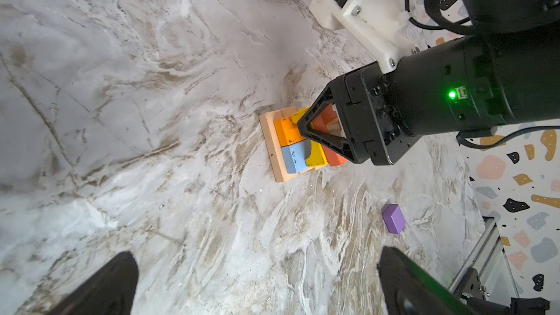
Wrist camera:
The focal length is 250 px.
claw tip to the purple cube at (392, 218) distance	14 in
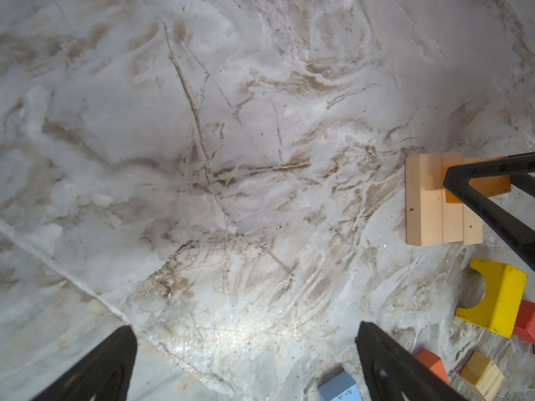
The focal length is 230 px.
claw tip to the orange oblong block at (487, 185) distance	9 in
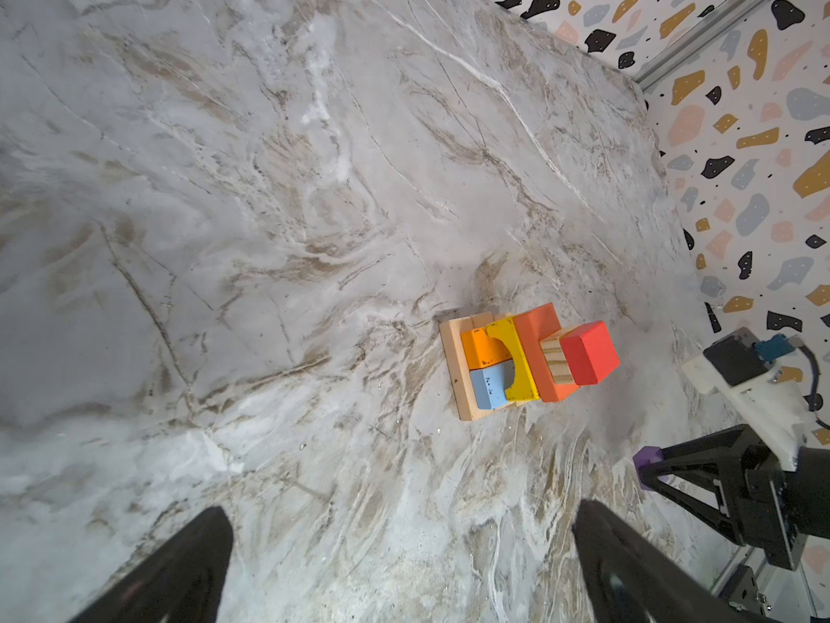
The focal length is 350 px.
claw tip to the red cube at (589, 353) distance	7 in
